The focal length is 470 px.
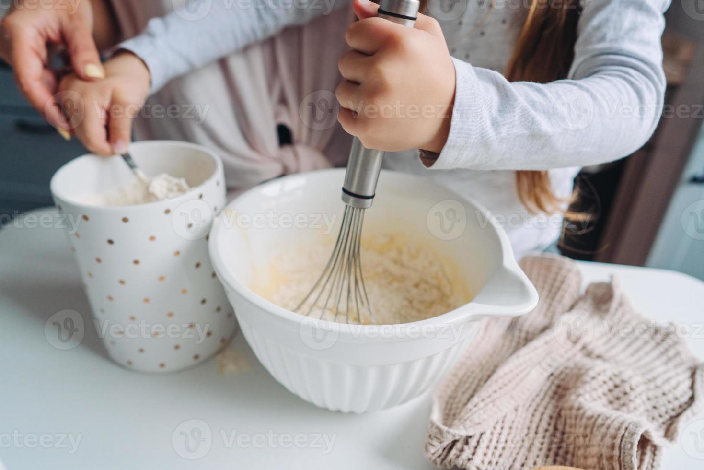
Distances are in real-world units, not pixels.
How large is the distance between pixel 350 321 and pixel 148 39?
0.36 m

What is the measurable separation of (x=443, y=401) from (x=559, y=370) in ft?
0.36

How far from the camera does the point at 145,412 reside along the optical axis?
0.38m

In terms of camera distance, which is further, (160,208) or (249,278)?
(249,278)

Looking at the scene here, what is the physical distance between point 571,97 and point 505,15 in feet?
0.50

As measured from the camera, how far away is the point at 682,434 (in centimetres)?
37

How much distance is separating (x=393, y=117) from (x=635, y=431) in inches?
10.7

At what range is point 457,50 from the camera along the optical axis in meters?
0.47

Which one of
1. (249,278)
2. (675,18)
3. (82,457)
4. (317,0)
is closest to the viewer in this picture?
(82,457)

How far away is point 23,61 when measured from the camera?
0.44 m

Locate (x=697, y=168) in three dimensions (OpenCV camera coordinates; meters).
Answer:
(0.66, -0.13, 0.89)

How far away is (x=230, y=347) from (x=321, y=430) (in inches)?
5.0

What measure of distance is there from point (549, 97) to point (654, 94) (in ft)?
0.35

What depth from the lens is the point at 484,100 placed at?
0.32 metres

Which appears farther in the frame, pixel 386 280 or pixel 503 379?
pixel 386 280

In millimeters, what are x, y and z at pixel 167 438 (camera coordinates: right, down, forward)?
(-142, 157, 359)

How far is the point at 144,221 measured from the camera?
0.35 m

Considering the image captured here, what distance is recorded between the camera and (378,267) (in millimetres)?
481

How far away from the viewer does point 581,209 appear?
2.53ft

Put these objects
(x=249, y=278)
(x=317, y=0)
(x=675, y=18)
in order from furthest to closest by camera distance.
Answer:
(x=675, y=18) > (x=317, y=0) > (x=249, y=278)

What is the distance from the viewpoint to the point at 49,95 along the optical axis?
44cm

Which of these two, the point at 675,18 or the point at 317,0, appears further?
the point at 675,18

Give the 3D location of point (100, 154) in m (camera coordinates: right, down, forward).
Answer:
(-0.23, -0.07, 0.42)
